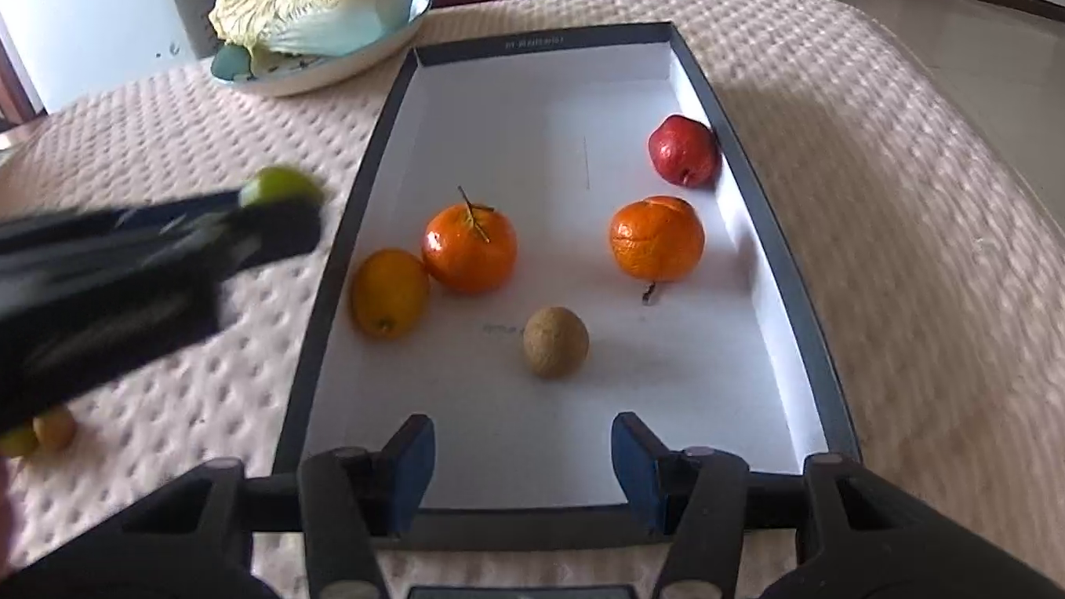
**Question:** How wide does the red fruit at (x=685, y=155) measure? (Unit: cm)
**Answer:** 3.7 cm

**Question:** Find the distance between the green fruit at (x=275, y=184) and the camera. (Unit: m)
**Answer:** 0.169 m

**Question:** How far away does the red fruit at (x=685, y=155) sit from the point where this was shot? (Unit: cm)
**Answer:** 26.6 cm

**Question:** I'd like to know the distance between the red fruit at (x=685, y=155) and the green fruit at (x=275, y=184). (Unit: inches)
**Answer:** 7.3 in

